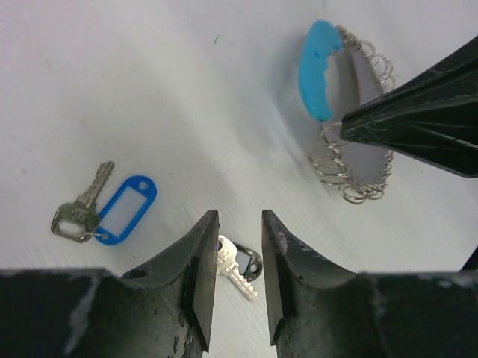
Prompt: If the two objects switched spots, which would shift left in the camera's view, the blue tag at (130, 203) or the light blue curved segment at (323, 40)?
Response: The light blue curved segment.

Prompt: Of the blue tag at (130, 203) or the light blue curved segment, which one would someone be wrong to call the one on the right in this photo?
Response: The blue tag.

